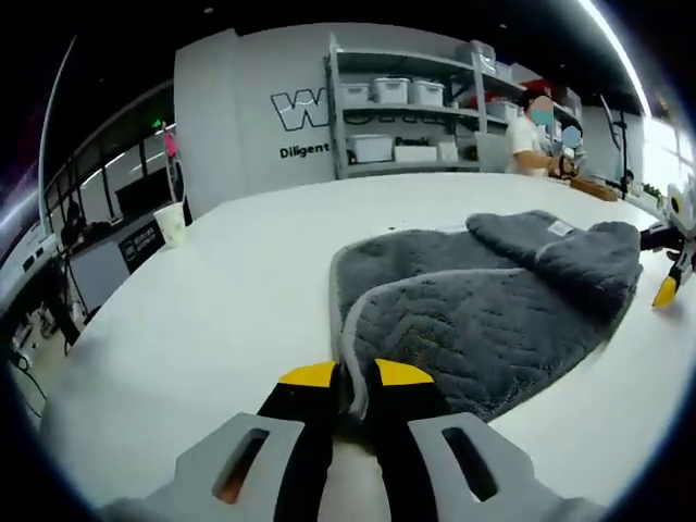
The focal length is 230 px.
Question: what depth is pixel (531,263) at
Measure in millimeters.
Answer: 180 millimeters

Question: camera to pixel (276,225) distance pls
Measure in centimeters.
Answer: 41.4 centimeters

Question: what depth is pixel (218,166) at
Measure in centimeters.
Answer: 194.7 centimeters

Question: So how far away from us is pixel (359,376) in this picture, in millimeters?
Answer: 105 millimeters

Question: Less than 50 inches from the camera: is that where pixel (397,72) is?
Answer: No

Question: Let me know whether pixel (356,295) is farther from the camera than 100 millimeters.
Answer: Yes

